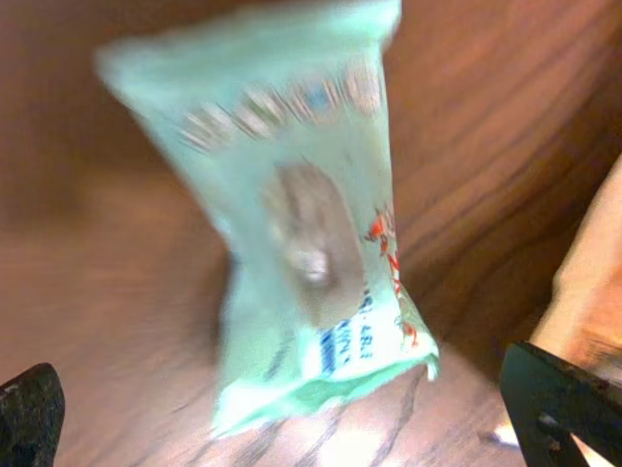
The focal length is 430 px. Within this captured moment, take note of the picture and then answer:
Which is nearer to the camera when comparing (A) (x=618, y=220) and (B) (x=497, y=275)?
(A) (x=618, y=220)

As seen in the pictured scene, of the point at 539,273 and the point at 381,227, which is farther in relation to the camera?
the point at 539,273

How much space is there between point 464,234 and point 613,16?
95 mm

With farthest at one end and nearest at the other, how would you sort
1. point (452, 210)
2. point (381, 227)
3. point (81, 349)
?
point (452, 210), point (81, 349), point (381, 227)

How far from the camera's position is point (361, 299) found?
113 millimetres

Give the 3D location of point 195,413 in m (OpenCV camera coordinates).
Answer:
(-0.041, 0.063, 0.148)

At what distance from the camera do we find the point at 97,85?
128 mm

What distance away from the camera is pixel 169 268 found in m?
0.14

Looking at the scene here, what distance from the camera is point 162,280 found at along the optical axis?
14.0 cm

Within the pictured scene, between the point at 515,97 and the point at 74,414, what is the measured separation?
0.19m

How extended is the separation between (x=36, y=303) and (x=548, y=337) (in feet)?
0.51

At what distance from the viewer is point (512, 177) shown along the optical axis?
16.4 cm

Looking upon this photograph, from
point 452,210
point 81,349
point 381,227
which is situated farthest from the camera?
point 452,210

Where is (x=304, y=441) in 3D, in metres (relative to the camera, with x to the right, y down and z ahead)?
(-0.003, 0.076, 0.158)

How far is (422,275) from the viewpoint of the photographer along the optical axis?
6.32 inches

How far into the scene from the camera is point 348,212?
112mm

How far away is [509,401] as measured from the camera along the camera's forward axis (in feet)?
0.30

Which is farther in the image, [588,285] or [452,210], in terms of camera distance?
[452,210]

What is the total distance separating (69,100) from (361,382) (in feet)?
0.40

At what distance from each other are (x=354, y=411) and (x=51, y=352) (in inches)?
4.28

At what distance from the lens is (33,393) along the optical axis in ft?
0.24

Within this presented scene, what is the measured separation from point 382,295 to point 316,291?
18mm

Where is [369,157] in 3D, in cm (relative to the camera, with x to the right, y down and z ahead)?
(1.5, -2.0, 11.7)
